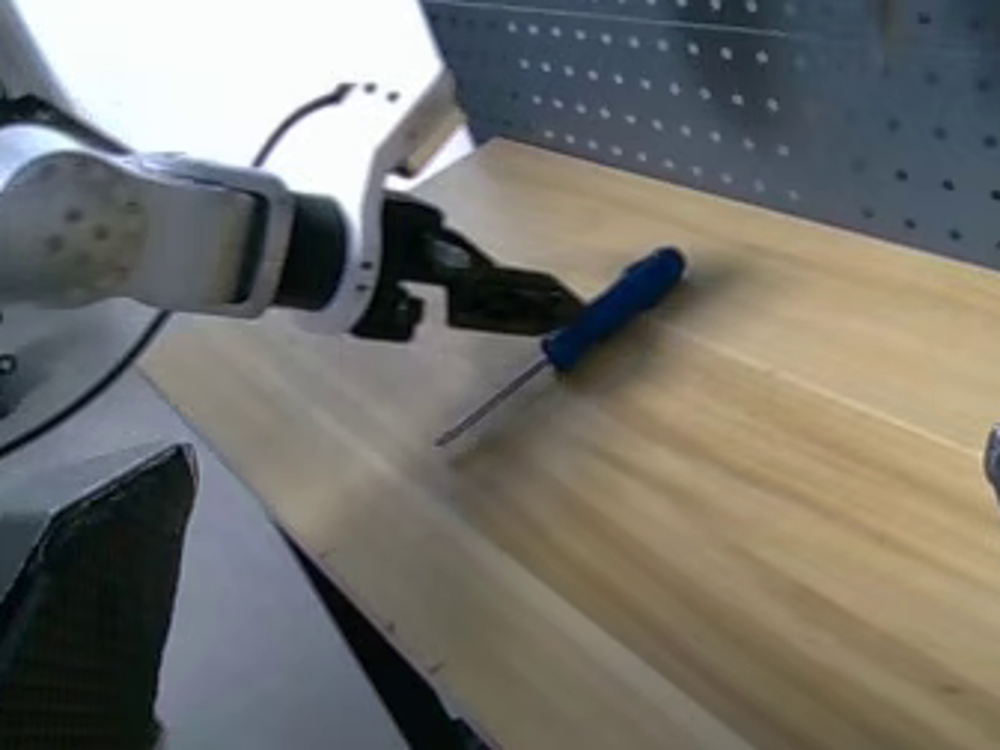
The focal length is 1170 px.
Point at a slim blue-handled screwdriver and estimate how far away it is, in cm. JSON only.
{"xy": [653, 278], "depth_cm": 56.5}
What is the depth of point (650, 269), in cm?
56.6
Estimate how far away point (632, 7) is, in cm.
61.5
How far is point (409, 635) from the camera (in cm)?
44.3
